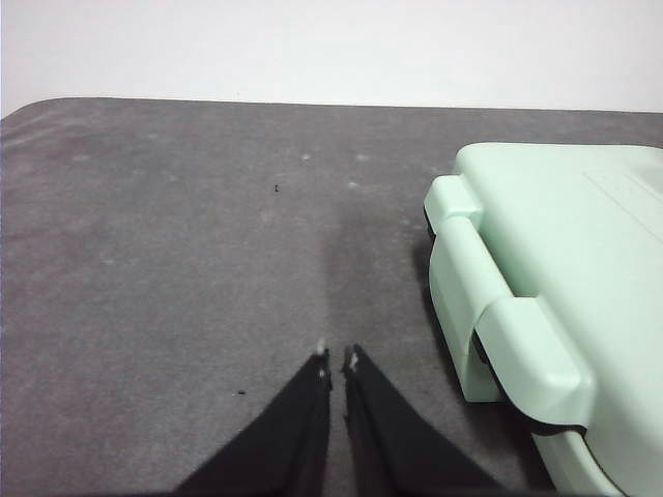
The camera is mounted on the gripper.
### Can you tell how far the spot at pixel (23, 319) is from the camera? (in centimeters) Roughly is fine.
~29 centimetres.

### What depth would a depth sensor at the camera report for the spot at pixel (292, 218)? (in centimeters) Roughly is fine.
~41 centimetres.

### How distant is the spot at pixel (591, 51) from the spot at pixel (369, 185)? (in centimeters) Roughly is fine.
~44 centimetres.

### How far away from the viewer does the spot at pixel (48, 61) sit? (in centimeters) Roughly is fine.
~63 centimetres.

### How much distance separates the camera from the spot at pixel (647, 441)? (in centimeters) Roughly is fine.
~15 centimetres.

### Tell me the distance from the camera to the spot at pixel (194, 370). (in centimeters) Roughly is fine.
~26 centimetres.

